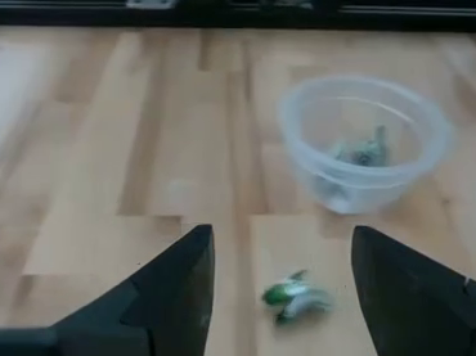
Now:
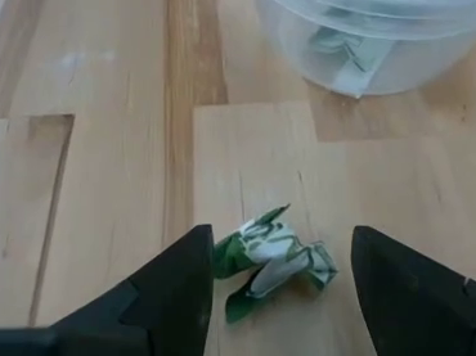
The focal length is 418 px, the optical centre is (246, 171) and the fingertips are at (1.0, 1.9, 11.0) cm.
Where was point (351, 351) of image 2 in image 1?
[354, 353]
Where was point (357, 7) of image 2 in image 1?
[341, 171]
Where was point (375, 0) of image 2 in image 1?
[349, 170]
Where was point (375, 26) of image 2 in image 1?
[349, 181]
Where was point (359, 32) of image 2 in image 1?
[342, 183]
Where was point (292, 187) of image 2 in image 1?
[308, 261]
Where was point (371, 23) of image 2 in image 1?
[347, 179]
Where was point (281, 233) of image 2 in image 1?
[302, 282]
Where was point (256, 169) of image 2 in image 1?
[288, 251]
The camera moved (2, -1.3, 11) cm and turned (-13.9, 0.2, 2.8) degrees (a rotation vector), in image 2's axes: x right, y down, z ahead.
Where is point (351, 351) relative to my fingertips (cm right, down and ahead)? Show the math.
Same point in image 1: (354, 353)
Lens distortion: small
Corrected for the turn = (354, 353) rotated by (13.9, -0.2, -2.8) degrees = (351, 237)
Shift in y = 237 - 351 = -114 px
Pixels from centre = 237 - 171 = 66 px
Depth = (focal length × move down - pixels from centre × move ahead) / shift = (418 × (-1.3) - 66 × 11) / (-114) = (-543.4 - 726) / (-114) = -1269.4 / (-114) = 11.1 cm
Right of the camera = (x - centre x) × depth / focal length = (351 - 246) × 11.1 / 418 = 2.8 cm
Down from the camera = (y - centre y) × depth / focal length = (351 - 171) × 11.1 / 418 = 4.8 cm
Offset = (right, down, depth) - fingertips = (2.8, 4.8, 11.1) - (1.0, 1.9, 11.0) = (1.8, 2.9, 0.1) cm
Is that point where the fingertips would close? no
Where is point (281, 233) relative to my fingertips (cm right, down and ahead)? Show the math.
Same point in image 1: (302, 282)
Lens distortion: small
Corrected for the turn = (302, 282) rotated by (13.9, -0.2, -2.8) degrees = (301, 175)
Shift in y = 175 - 233 = -58 px
Pixels from centre = 175 - 171 = 4 px
Depth = (focal length × move down - pixels from centre × move ahead) / shift = (418 × (-1.3) - 4 × 11) / (-58) = (-543.4 - 44) / (-58) = -587.4 / (-58) = 10.1 cm
Right of the camera = (x - centre x) × depth / focal length = (281 - 246) × 10.1 / 418 = 0.8 cm
Down from the camera = (y - centre y) × depth / focal length = (233 - 171) × 10.1 / 418 = 1.5 cm
Offset = (right, down, depth) - fingertips = (0.8, 1.5, 10.1) - (1.0, 1.9, 11.0) = (-0.2, -0.4, -0.9) cm
Is that point where the fingertips would close? yes
